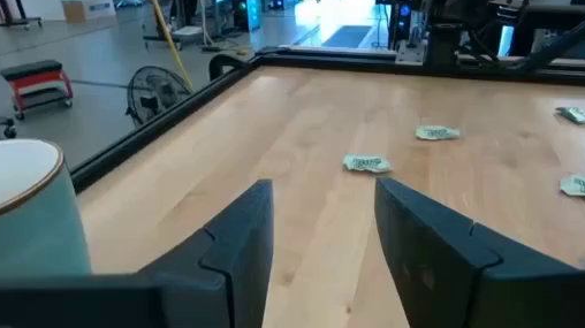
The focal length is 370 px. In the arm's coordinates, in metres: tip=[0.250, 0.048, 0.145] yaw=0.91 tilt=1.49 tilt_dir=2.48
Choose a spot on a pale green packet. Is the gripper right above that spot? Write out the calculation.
Pale green packet: pixel (359, 162)
Spot straight below the gripper: below the picture
Error right in the picture ≈ 0.064 m
Error up in the picture ≈ 0.269 m
Picture right, in the arm's axes = (cos(yaw), sin(yaw)) = (cos(0.91), sin(0.91)) = (0.614, 0.790)
Picture up, in the arm's axes = (-sin(yaw), cos(yaw)) = (-0.790, 0.614)
Move = error right · picture right + error up · picture up = 0.064 · (0.614, 0.790) + 0.269 · (-0.790, 0.614) = (-0.173, 0.216) m
New position = tip + move = (0.250, 0.048) + (-0.173, 0.216) = (0.077, 0.264) m
Length of the move = √((-0.173)² + 0.216²) = 0.277 m
Lined up (within 0.02 m)? 0.277 ≥ 0.02, so no
